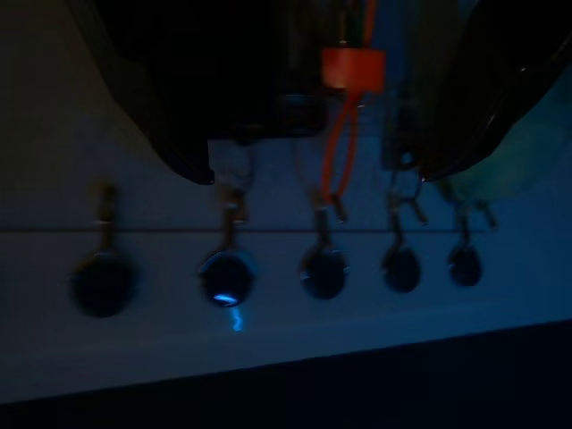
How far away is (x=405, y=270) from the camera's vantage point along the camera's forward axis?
15.6cm

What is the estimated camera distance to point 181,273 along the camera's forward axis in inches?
4.92

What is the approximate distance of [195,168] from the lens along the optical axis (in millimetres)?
85

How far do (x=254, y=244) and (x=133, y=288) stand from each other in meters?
0.045

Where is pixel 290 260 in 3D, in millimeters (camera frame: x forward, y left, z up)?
(144, -1, -20)

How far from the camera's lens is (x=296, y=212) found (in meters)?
0.145

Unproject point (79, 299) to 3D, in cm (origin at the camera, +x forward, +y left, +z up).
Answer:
(12.1, 7.0, -3.0)

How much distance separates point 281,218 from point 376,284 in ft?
0.169

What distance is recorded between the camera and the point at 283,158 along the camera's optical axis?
0.141 meters

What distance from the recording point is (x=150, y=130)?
72mm

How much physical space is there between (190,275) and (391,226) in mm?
83

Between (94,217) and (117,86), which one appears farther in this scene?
(94,217)

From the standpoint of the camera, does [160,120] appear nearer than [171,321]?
Yes

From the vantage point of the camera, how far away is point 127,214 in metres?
0.112

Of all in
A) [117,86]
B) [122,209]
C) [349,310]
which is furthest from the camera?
[349,310]

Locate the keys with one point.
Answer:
(349,89)

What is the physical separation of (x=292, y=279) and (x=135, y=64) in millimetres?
102

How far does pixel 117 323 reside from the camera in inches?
4.63
